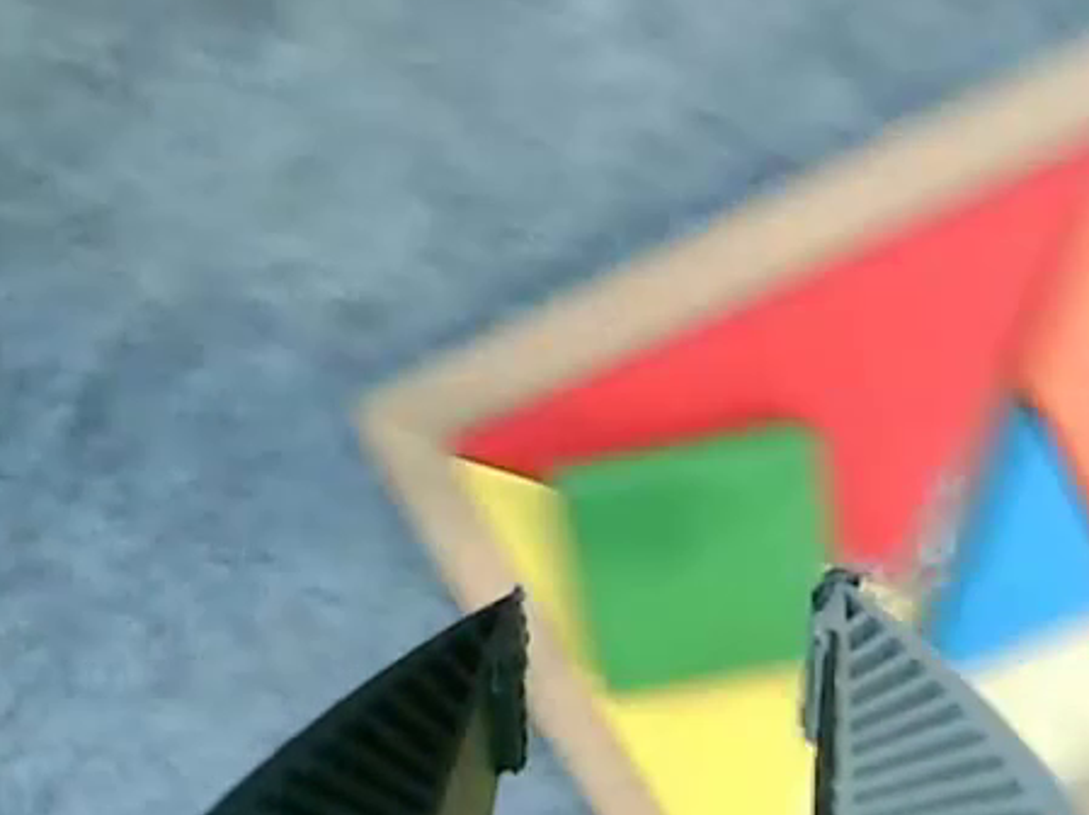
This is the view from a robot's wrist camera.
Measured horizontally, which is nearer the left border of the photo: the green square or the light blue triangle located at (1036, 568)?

the green square

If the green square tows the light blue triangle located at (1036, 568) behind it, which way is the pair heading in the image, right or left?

left

